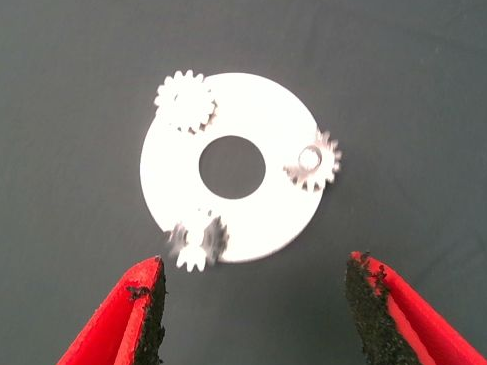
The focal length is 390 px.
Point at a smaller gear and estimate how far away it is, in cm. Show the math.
Position in the image: (197, 241)
Edge pixels: (176, 255), (224, 225)
Size in the image = √((224 - 176)² + (255 - 225)²) = 57 px
True size ≈ 4.2 cm
Distance = focal length · true size / size in the image = 390 · 4.2 / 57 = 28.7 cm
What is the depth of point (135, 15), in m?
0.305
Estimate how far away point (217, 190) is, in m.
0.292
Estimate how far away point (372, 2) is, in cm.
29.3
